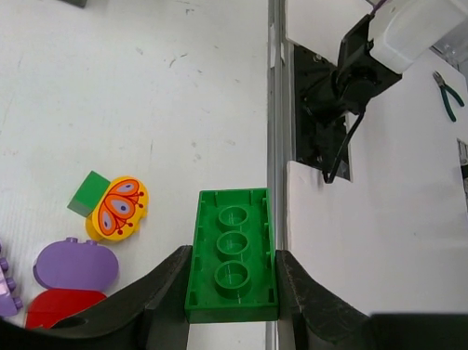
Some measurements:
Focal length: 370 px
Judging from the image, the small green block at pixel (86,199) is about 0.04 m long.
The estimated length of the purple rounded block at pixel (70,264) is 0.06 m.
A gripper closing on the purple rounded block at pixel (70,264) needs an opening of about 0.04 m.
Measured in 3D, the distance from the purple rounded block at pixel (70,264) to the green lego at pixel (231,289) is 0.22 m.
